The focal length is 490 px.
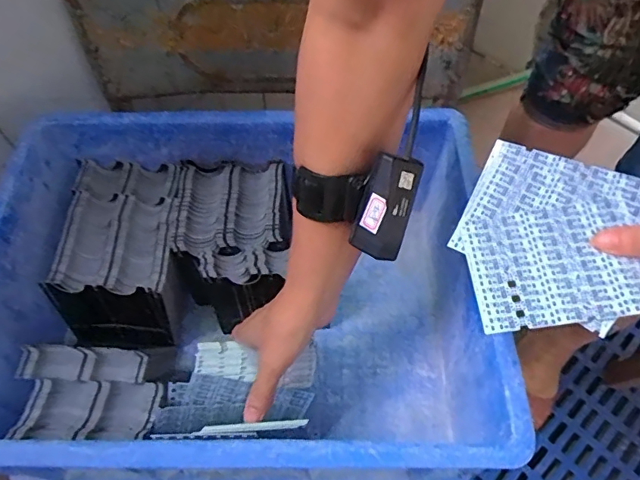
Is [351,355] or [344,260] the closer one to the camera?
[344,260]

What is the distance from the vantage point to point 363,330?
0.58 m

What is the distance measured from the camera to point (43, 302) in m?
0.52

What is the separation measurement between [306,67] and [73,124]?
1.110ft

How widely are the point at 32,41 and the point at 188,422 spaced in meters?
0.47

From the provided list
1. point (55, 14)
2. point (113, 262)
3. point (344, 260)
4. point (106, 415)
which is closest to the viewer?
point (344, 260)

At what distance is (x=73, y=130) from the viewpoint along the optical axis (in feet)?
1.80

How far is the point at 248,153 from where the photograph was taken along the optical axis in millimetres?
553

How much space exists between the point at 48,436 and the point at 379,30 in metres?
0.42

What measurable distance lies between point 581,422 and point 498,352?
0.56m

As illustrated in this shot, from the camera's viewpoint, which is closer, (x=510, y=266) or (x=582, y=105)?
(x=510, y=266)

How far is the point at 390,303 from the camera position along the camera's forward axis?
591 mm

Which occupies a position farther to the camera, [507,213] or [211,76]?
[211,76]

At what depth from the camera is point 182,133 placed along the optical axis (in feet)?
1.77

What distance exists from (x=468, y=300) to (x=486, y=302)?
0.391ft

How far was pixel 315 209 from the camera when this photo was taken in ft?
1.18

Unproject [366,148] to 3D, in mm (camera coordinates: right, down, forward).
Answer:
(33, -64, 348)

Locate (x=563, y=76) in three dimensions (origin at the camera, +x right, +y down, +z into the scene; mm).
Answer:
(304, -205, 617)

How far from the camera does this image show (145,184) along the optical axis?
56.9cm

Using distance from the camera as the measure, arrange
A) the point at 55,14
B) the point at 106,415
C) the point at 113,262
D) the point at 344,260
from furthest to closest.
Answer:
1. the point at 55,14
2. the point at 113,262
3. the point at 106,415
4. the point at 344,260

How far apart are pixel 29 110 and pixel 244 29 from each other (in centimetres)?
30.1

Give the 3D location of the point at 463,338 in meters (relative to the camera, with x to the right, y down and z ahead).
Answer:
(0.135, 0.092, 0.464)

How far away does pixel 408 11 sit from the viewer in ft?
0.99
